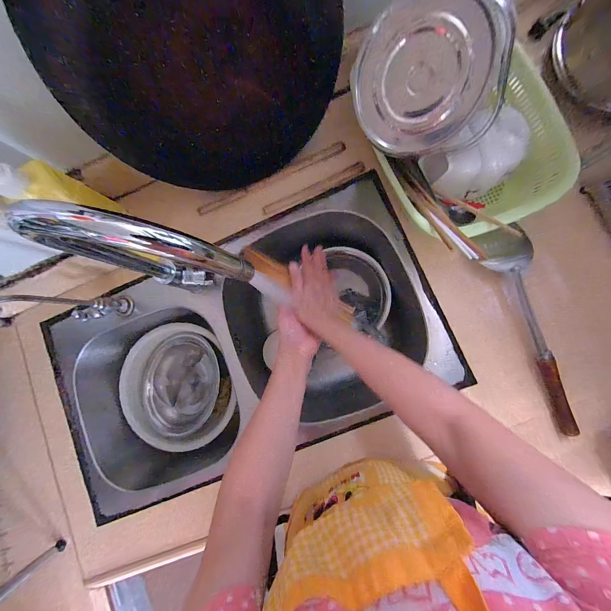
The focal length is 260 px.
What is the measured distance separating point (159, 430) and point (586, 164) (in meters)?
0.968

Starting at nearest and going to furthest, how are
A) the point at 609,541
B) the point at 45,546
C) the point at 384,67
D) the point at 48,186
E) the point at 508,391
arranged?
1. the point at 609,541
2. the point at 384,67
3. the point at 48,186
4. the point at 508,391
5. the point at 45,546

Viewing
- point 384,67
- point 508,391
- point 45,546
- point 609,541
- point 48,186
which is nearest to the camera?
point 609,541

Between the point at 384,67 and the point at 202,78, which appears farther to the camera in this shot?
the point at 202,78

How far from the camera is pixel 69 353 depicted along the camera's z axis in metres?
0.546

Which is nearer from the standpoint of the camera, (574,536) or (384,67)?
(574,536)

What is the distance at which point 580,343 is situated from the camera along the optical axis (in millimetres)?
439

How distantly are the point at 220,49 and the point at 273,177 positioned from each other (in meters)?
0.194

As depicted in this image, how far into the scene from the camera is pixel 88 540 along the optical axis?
50.3 cm

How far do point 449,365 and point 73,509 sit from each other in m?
0.775

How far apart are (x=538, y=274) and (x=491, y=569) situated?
0.465 meters

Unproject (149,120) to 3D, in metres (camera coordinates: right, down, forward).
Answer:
(-0.233, -0.276, 0.387)

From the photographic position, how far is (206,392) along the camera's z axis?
24.04 inches

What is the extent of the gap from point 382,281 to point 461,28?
41.8cm

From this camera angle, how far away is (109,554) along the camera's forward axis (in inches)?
20.14

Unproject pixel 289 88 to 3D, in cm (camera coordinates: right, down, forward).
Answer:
(-2.6, -34.3, 41.0)

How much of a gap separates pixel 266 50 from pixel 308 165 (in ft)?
0.593

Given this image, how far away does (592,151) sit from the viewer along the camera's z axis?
16.87 inches

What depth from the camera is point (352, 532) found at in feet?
0.682

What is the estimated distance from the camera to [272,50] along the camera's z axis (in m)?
0.375

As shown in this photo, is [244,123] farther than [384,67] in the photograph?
Yes

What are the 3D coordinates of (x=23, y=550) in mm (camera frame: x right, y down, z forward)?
(-501, 435, 461)

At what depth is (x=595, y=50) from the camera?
398mm
